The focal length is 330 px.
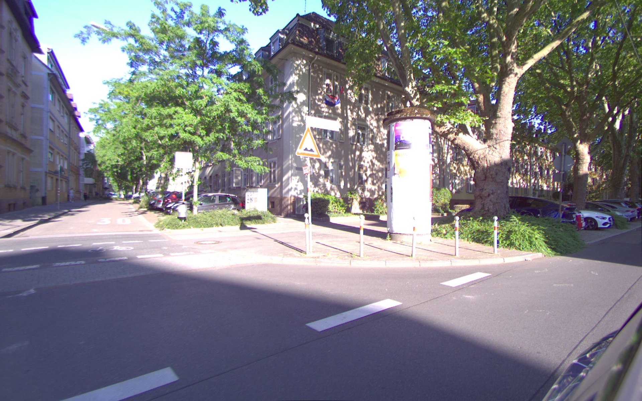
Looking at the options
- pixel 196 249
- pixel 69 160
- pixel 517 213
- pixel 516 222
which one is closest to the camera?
pixel 196 249

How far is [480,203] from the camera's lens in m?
12.6

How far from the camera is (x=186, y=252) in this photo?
782 cm

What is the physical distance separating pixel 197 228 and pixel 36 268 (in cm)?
750

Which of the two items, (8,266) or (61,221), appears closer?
(8,266)

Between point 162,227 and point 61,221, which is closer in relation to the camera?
point 162,227

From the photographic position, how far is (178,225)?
13.4 meters

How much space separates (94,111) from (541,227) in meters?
30.5

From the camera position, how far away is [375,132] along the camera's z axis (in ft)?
83.8

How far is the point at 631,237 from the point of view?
1384 cm

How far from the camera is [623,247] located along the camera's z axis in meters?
10.5

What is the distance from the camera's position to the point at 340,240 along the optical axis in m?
10.2

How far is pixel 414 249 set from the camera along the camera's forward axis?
8734 millimetres

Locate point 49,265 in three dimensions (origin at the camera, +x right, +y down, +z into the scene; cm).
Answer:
(-497, 123, 618)

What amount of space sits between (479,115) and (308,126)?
7.54m

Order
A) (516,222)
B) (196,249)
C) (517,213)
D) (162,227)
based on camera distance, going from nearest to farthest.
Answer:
(196,249), (516,222), (517,213), (162,227)

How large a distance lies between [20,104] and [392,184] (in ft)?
83.1

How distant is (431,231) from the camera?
1218cm

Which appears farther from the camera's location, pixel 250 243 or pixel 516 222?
pixel 516 222

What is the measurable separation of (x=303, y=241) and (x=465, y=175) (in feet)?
101

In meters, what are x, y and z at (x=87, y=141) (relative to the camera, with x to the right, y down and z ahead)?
(-45.88, -10.59, 66.54)

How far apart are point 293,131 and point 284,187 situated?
3453 millimetres

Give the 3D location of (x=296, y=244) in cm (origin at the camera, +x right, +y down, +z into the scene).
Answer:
(-57, 130, 938)
